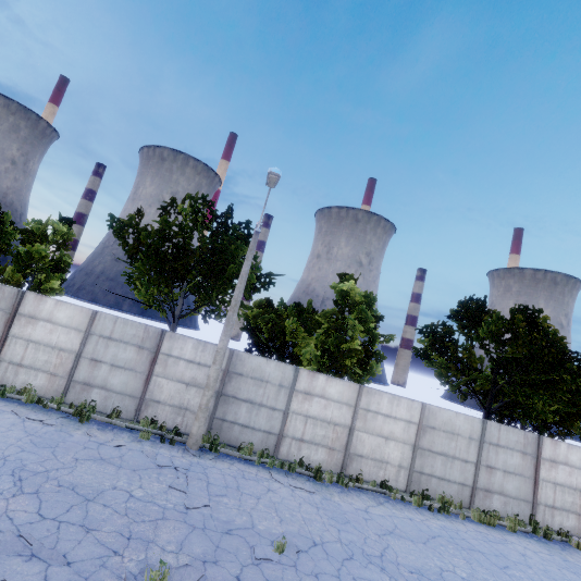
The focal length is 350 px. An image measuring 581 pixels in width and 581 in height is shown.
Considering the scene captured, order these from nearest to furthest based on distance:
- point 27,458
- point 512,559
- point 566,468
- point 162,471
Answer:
1. point 27,458
2. point 162,471
3. point 512,559
4. point 566,468

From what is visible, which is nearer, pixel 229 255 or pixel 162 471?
pixel 162 471

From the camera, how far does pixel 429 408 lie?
1594 cm

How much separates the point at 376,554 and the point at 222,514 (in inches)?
168

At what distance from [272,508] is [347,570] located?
2.59m

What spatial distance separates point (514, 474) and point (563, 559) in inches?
126

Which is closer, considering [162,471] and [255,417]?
[162,471]

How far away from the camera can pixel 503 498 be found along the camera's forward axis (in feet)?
53.1

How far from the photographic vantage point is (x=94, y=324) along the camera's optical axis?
13813 millimetres

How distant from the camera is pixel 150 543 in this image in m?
7.39

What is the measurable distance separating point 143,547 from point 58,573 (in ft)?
5.40

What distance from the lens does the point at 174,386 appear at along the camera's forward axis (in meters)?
14.1

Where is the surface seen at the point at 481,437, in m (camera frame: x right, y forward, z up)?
(8.28, 16.18, -6.40)

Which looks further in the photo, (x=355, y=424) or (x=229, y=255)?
(x=229, y=255)

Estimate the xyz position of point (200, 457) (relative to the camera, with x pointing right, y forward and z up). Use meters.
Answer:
(-3.20, 12.44, -5.84)

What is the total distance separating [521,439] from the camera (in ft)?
54.9

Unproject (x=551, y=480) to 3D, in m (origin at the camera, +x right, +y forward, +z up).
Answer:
(11.47, 16.69, -8.36)

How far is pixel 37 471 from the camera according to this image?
8.52m

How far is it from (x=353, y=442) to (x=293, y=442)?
2.55m

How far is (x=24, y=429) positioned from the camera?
10.4 meters

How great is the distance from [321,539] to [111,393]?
30.3 ft

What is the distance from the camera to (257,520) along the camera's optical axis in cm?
958

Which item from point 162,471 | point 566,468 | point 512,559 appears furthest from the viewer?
point 566,468
